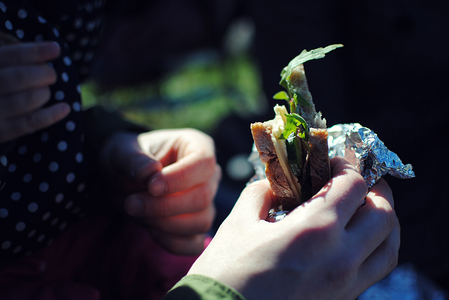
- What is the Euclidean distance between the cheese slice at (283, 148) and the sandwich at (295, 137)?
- 0.9 centimetres
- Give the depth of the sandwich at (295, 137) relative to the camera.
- 21.7 centimetres
